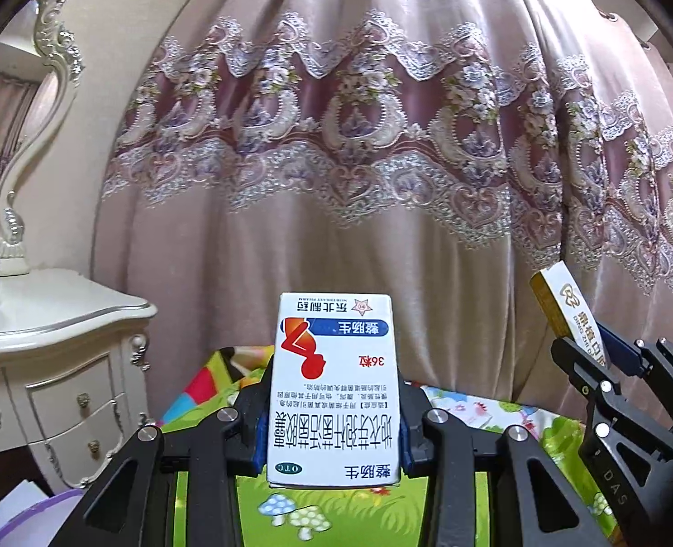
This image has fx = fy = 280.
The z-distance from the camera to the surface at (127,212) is 63.1 cm.
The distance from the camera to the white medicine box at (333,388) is 8.0 cm.
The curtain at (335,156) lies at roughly 63.9 cm from the camera.
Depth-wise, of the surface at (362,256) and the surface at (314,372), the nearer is the surface at (314,372).
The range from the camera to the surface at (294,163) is 68.8 cm.
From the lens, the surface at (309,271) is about 71.9 cm away.
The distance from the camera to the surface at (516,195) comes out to 60.1 cm.
